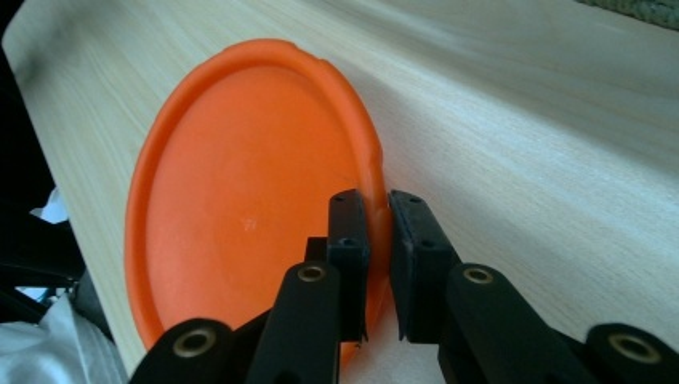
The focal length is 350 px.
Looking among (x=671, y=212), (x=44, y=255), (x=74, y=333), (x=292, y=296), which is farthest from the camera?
(x=44, y=255)

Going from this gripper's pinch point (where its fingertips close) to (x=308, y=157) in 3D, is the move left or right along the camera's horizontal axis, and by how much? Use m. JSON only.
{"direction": "left", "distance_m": 0.020}

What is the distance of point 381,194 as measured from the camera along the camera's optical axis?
93 mm

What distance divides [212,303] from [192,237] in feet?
0.117

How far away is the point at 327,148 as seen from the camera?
123 mm

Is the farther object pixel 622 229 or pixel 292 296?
pixel 622 229

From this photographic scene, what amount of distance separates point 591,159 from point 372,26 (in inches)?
4.21

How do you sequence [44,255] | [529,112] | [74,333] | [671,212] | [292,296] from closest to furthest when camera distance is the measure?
[292,296] < [671,212] < [529,112] < [74,333] < [44,255]

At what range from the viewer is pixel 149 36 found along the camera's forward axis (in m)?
0.258

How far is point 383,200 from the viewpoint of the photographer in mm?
92

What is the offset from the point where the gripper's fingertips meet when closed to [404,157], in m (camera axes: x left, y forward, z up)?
(-0.017, 0.025, 0.020)

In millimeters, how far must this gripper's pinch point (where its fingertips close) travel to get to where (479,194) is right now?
41

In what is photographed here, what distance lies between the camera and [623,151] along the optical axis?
0.104 metres

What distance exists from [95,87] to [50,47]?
12.7cm

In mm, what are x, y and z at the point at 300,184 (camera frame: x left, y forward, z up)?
(14, 129, 3)

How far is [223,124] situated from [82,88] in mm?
207

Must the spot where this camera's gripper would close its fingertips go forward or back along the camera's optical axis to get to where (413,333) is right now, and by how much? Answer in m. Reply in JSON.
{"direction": "back", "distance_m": 0.040}

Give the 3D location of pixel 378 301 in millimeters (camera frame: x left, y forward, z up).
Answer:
(-10, 88, -28)

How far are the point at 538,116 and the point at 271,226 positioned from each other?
10.3 centimetres

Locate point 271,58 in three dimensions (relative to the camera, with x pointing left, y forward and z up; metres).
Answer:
(0.027, 0.137, 0.052)

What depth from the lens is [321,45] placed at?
0.570ft

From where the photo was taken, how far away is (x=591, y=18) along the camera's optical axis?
118 millimetres

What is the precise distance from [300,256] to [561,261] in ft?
0.267

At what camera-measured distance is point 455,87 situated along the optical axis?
13.5 cm

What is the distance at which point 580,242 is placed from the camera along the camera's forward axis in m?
0.103

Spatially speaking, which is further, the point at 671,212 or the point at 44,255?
the point at 44,255

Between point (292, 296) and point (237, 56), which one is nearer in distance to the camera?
point (292, 296)
